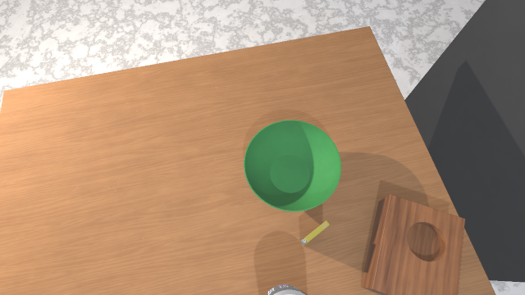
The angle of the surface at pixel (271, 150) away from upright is 43 degrees.
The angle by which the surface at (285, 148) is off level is 45 degrees.
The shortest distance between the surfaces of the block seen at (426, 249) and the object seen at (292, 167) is 77 mm.
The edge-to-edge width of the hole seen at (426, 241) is 52 mm.
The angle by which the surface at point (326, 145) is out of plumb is 27 degrees.
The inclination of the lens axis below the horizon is 67 degrees.
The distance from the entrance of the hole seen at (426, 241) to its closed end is 14 mm.
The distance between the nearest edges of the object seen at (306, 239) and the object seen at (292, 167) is 22 mm.
